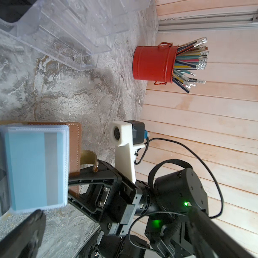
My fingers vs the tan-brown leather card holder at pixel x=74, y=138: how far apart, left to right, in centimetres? Left 4.6 centimetres
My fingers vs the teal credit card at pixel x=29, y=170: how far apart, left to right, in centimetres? Left 8.4 centimetres
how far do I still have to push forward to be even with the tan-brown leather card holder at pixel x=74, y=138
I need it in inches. 3.6 inches
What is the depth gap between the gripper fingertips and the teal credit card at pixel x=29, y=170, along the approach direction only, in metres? 0.053 metres
